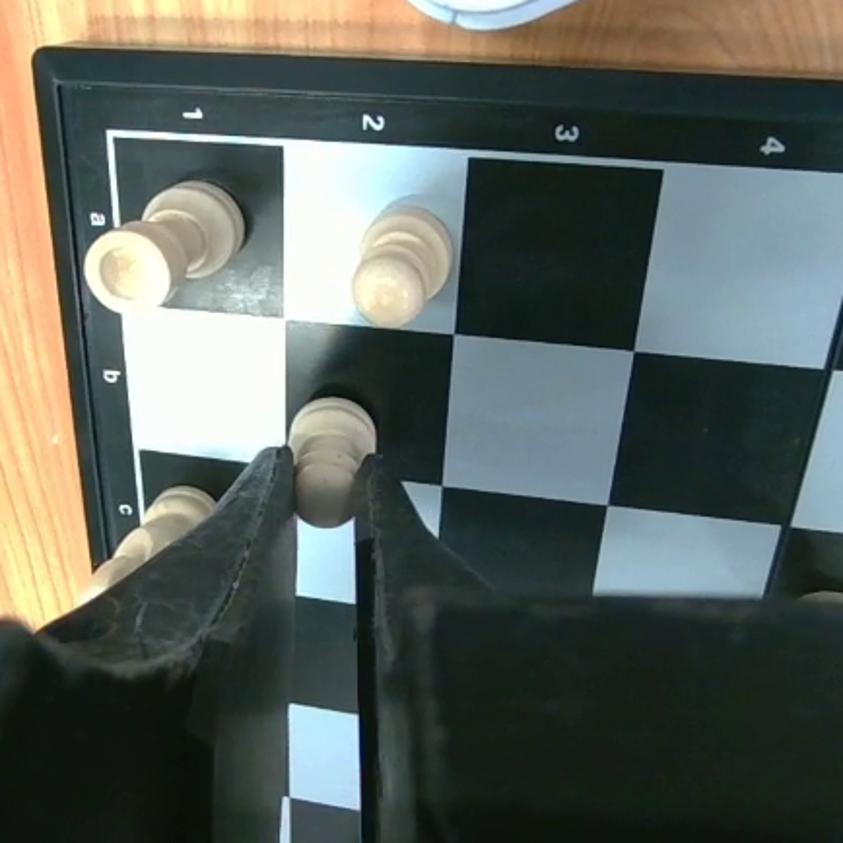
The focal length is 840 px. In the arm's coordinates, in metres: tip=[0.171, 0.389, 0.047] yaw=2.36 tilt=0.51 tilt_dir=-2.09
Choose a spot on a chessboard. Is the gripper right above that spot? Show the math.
Chessboard: at (789, 366)
Going straight down, the gripper lands at: (327, 472)
Error right in the picture ≈ 0.079 m
Error up in the picture ≈ 0.019 m
Picture right, in the arm's axes = (cos(yaw), sin(yaw)) = (cos(2.36), sin(2.36)) = (-0.710, 0.704)
Picture up, in the arm's axes = (-sin(yaw), cos(yaw)) = (-0.704, -0.710)
Move = error right × picture right + error up × picture up = 0.079 × (-0.710, 0.704) + 0.019 × (-0.704, -0.710) = (-0.069, 0.042) m
Goal = tip + move = (0.171, 0.389) + (-0.069, 0.042) = (0.102, 0.431) m
Distance to move = √((-0.069)² + 0.042²) = 0.081 m
Lined up (within 0.02 m)? 0.081 ≥ 0.02, so no
